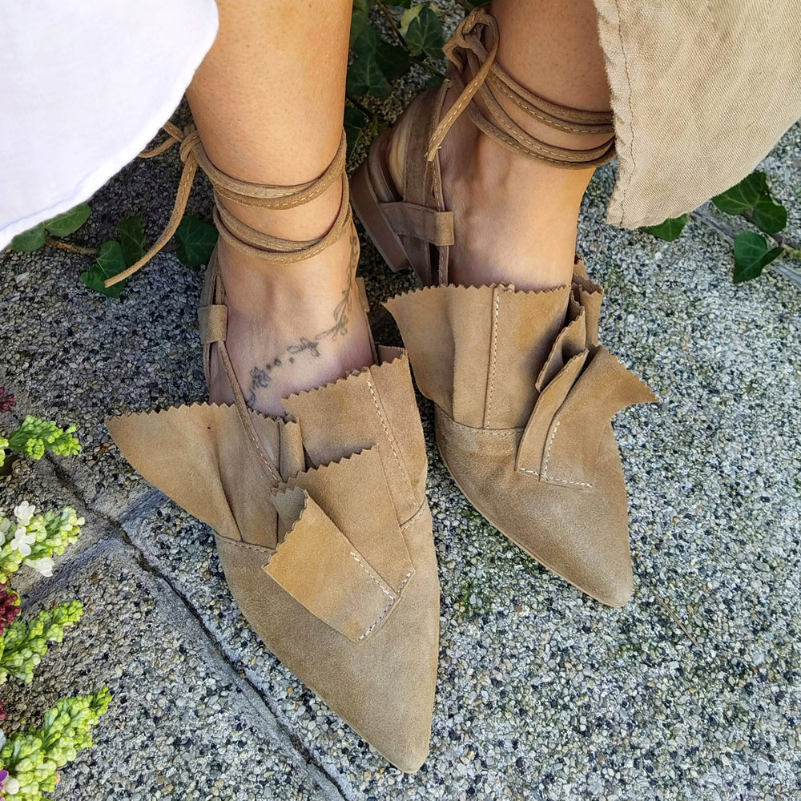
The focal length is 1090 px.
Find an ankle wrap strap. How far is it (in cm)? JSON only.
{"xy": [246, 197], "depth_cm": 40.7}
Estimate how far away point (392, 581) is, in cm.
45.1
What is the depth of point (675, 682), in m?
0.48
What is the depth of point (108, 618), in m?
0.47
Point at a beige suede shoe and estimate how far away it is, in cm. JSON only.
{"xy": [314, 506], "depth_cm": 42.6}
